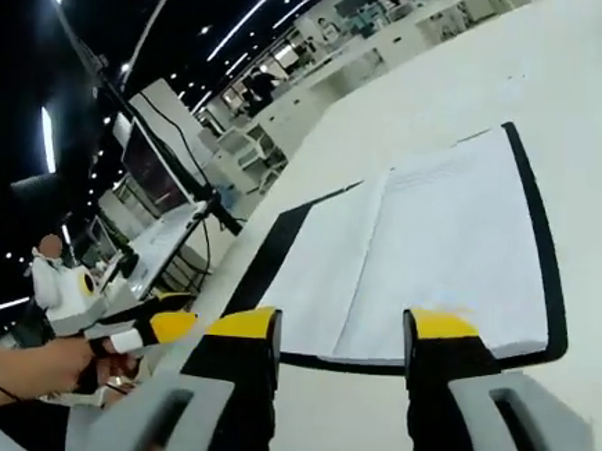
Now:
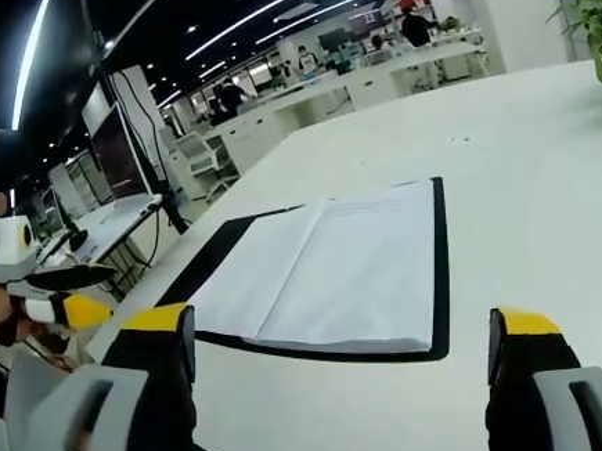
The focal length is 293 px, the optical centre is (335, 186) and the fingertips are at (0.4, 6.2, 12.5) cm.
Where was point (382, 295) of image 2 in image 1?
[480, 280]
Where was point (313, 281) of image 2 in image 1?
[393, 272]
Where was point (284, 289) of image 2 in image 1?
[360, 286]
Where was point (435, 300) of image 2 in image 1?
[543, 277]
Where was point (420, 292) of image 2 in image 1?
[524, 270]
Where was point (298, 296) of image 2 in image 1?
[377, 293]
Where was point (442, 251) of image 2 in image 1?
[536, 211]
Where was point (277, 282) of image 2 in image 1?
[351, 278]
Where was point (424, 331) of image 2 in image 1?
[538, 323]
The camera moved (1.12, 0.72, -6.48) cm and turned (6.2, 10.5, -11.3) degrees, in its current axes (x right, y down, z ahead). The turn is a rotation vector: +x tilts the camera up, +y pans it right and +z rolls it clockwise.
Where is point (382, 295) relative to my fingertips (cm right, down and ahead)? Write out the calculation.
In image 1: (480, 280)
Lens distortion: too large to triangulate
Depth by eye ≈ 28.2 cm
Right of the camera ≈ 4.8 cm
Down from the camera ≈ 11.2 cm
From the fingertips = (right, down, depth) - fingertips = (4.8, 11.2, 28.2) - (0.4, 6.2, 12.5) = (4.4, 5.0, 15.7) cm
If I closed now, would that point be between the fingertips? no
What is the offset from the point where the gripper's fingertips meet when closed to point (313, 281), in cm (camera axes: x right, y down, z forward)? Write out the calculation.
In image 1: (393, 272)
Lens distortion: small
Corrected for the turn = (393, 272) rotated by (-6.2, -10.5, 11.3) degrees = (319, 311)
Shift in y = 311 - 281 = 30 px
Pixels from centre = 311 - 186 = 125 px
Depth = (focal length × move down - pixels from centre × move ahead) / shift = (293 × 0.72 - 125 × (-6.48)) / 30 = (210.96 - (-810)) / 30 = 1020.96 / 30 = 34.0 cm
Right of the camera ≈ -2.7 cm
Down from the camera ≈ 11.6 cm
From the fingertips = (right, down, depth) - fingertips = (-2.7, 11.6, 34.0) - (0.4, 6.2, 12.5) = (-3.1, 5.4, 21.5) cm
If I closed now, would that point be between the fingertips? no
